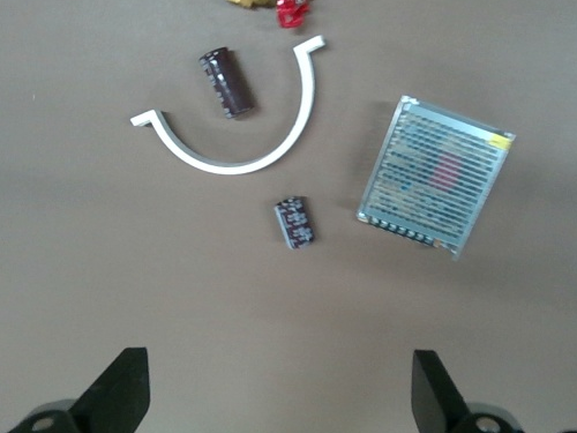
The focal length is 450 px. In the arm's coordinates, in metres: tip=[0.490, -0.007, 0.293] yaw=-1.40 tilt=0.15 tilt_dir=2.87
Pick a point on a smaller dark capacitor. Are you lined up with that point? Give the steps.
Smaller dark capacitor: at (298, 223)
Where the gripper would land: (317, 199)
Offset right in the picture ≈ -0.018 m
Offset up in the picture ≈ -0.019 m
Picture right, in the arm's axes = (cos(yaw), sin(yaw)) = (cos(-1.40), sin(-1.40)) = (0.170, -0.985)
Picture up, in the arm's axes = (-sin(yaw), cos(yaw)) = (0.985, 0.170)
Move = offset right * picture right + offset up * picture up = -0.018 * (0.170, -0.985) + (-0.019) * (0.985, 0.170) = (-0.022, 0.014) m
Goal = tip + move = (0.490, -0.007) + (-0.022, 0.014) = (0.468, 0.007) m
Distance to move = sqrt((-0.022)^2 + 0.014^2) = 0.026 m
Lined up (within 0.02 m)? 0.026 >= 0.02, so no
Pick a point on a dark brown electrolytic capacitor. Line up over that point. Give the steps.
Dark brown electrolytic capacitor: at (226, 82)
Where the gripper would land: (317, 199)
Offset right in the picture ≈ -0.080 m
Offset up in the picture ≈ 0.117 m
Picture right, in the arm's axes = (cos(yaw), sin(yaw)) = (cos(-1.40), sin(-1.40)) = (0.170, -0.985)
Picture up, in the arm's axes = (-sin(yaw), cos(yaw)) = (0.985, 0.170)
Move = offset right * picture right + offset up * picture up = -0.080 * (0.170, -0.985) + 0.117 * (0.985, 0.170) = (0.102, 0.099) m
Goal = tip + move = (0.490, -0.007) + (0.102, 0.099) = (0.592, 0.092) m
Distance to move = sqrt(0.102^2 + 0.099^2) = 0.142 m
Already lined up (within 0.02 m)? 0.142 >= 0.02, so no
